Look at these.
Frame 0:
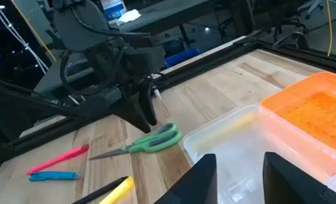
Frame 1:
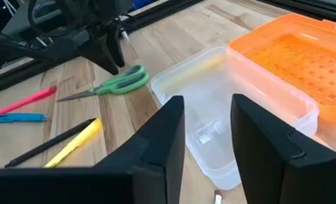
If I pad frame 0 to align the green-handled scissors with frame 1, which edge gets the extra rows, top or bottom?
Bottom
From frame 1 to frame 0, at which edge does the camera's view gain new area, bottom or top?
Top
